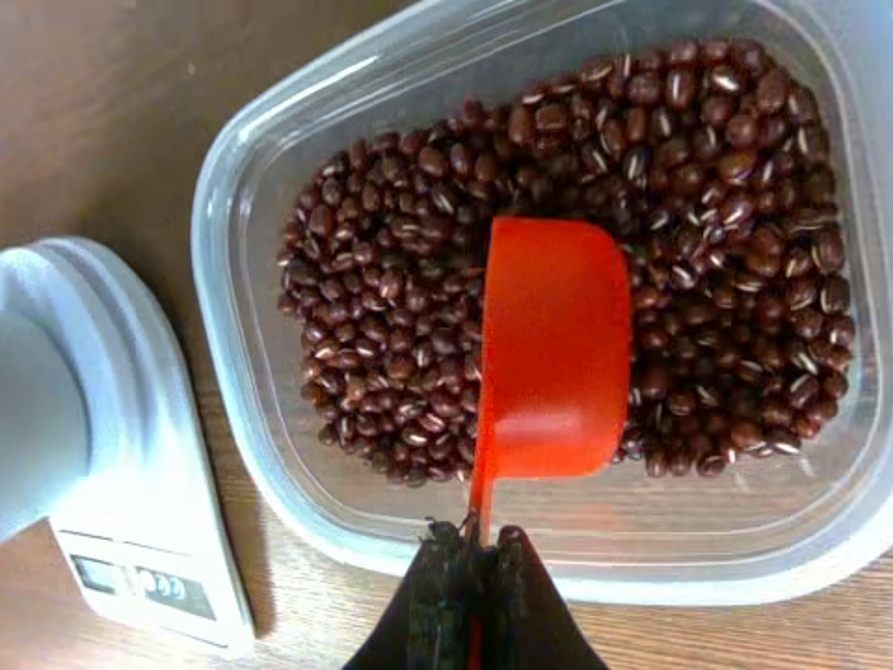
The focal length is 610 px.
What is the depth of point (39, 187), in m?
0.34
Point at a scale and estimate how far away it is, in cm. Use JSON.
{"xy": [134, 522], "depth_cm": 30.7}
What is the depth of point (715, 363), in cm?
13.0
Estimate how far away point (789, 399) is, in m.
0.12
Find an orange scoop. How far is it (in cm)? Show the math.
Position in the image: (557, 280)
Edge pixels: (482, 379), (627, 390)
Span in pixels = √((627 - 482)² + (390 - 379)²) = 145 px
Real span ≈ 2.7 cm
Depth = focal length × real span / span in pixels = 610 × 2.7 / 145 = 11.4 cm
